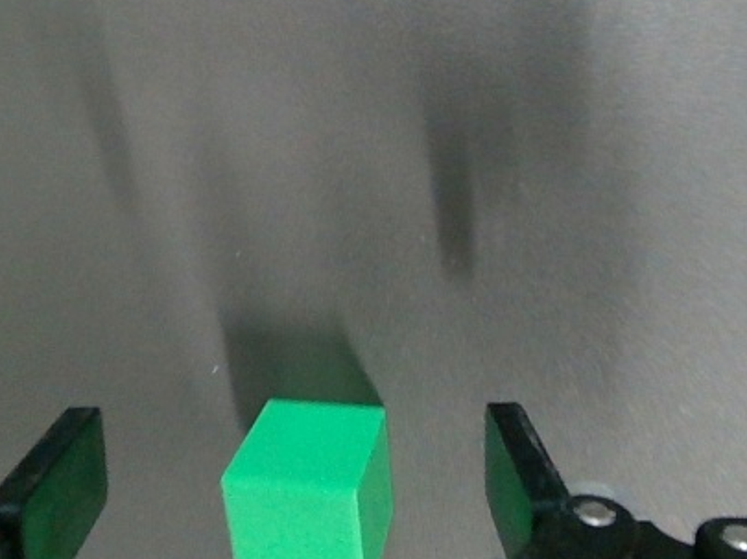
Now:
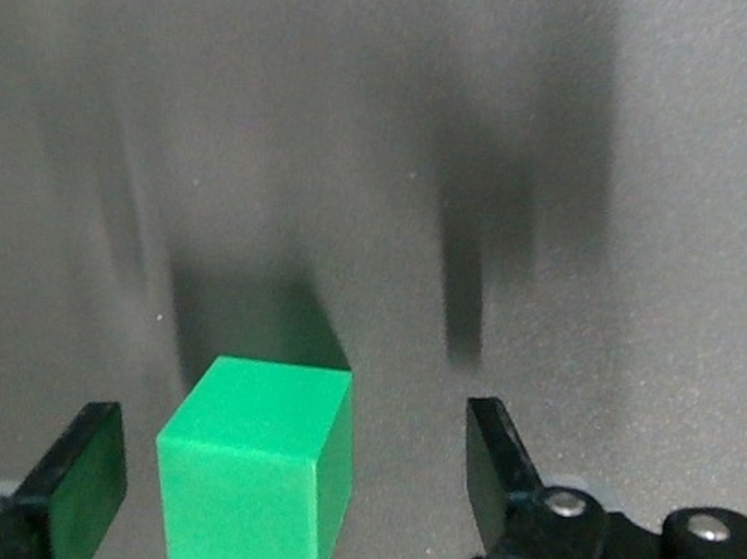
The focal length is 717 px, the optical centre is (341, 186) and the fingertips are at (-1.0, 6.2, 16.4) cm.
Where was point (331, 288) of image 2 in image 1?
[360, 334]
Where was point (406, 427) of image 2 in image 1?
[436, 450]
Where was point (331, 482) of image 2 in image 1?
[372, 508]
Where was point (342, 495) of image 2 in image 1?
[383, 519]
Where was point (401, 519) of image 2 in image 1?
[438, 535]
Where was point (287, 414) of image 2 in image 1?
[329, 449]
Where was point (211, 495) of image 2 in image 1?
[269, 526]
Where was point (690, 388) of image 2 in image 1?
[691, 397]
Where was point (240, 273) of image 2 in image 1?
[282, 328]
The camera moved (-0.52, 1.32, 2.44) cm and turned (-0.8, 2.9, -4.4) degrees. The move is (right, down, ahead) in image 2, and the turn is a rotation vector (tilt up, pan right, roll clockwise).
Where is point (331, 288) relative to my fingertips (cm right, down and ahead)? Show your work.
Match in image 1: (360, 334)
Lens distortion: small
Without the rotation = (360, 334) rotated by (0.8, -2.9, 4.4) degrees = (313, 323)
Parallax in y = 323 − 288 = 35 px
Pixels from centre = 323 − 186 = 137 px
Depth = (focal length × move down − pixels from centre × move ahead) / parallax = (717 × 1.32 − 137 × 2.44) / 35 = (946.44 − 334.28) / 35 = 612.16 / 35 = 17.5 cm
Right of the camera = (x − centre x) × depth / focal length = (331 − 341) × 17.5 / 717 = -0.2 cm
Down from the camera = (y − centre y) × depth / focal length = (288 − 186) × 17.5 / 717 = 2.5 cm
Offset = (right, down, depth) − fingertips = (-0.2, 2.5, 17.5) − (-1.0, 6.2, 16.4) = (0.8, -3.7, 1.1) cm
Would the fingertips close on that exact spot? no
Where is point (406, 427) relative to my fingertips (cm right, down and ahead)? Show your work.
Match in image 1: (436, 450)
Lens distortion: small
Without the rotation = (436, 450) rotated by (0.8, -2.9, 4.4) degrees = (379, 443)
Parallax in x = 379 − 406 = -27 px
Pixels from centre = 379 − 341 = 38 px
Depth = (focal length × move right − pixels from centre × move ahead) / parallax = (717 × (-0.52) − 38 × 2.44) / (-27) = (-372.84 − 92.72) / (-27) = -465.56 / (-27) = 17.2 cm
Right of the camera = (x − centre x) × depth / focal length = (406 − 341) × 17.2 / 717 = 1.6 cm
Down from the camera = (y − centre y) × depth / focal length = (427 − 186) × 17.2 / 717 = 5.8 cm
Offset = (right, down, depth) − fingertips = (1.6, 5.8, 17.2) − (-1.0, 6.2, 16.4) = (2.6, -0.4, 0.8) cm
Would the fingertips close on that exact spot? maybe
